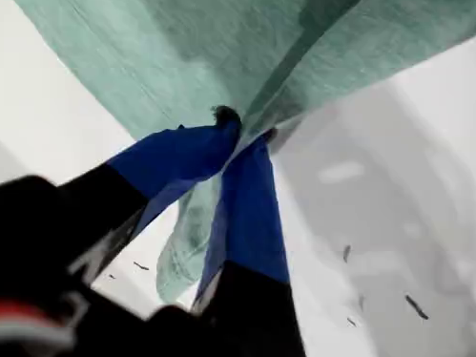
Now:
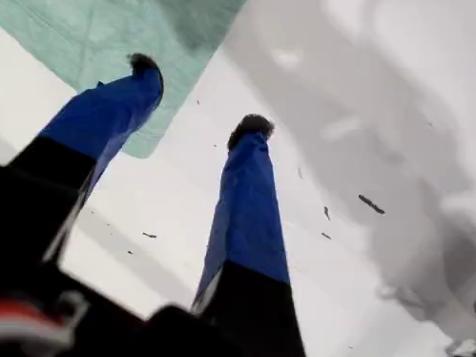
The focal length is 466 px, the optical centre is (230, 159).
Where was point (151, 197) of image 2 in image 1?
[156, 234]
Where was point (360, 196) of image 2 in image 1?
[406, 295]
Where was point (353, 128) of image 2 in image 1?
[429, 240]
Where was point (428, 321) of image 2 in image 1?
out of view
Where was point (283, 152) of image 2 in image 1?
[335, 238]
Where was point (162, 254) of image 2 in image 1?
[150, 286]
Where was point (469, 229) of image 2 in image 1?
out of view
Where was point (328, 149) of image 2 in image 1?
[390, 250]
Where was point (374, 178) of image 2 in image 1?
[430, 287]
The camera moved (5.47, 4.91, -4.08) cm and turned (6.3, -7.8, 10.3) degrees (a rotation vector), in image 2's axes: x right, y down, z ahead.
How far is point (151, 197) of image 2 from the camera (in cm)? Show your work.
In image 1: (156, 234)
Lens distortion: small
With the camera's turn undone = (156, 234) rotated by (-6.3, 7.8, -10.3) degrees = (238, 293)
Parallax in y = 293 - 197 = 96 px
Pixels from centre = 293 - 159 = 134 px
Depth = (focal length * move down - pixels from centre * move ahead) / parallax = (466 * 4.91 - 134 * (-4.08)) / 96 = (2288.06 - (-546.72)) / 96 = 2834.78 / 96 = 29.5 cm
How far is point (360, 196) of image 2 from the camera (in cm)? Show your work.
In image 1: (406, 295)
Lens distortion: small
With the camera's turn undone = (406, 295) rotated by (-6.3, 7.8, -10.3) degrees = (520, 320)
Parallax in x = 520 - 360 = 160 px
Pixels from centre = 520 - 230 = 290 px
Depth = (focal length * move right - pixels from centre * move ahead) / parallax = (466 * 5.47 - 290 * (-4.08)) / 160 = (2549.02 - (-1183.2)) / 160 = 3732.22 / 160 = 23.3 cm
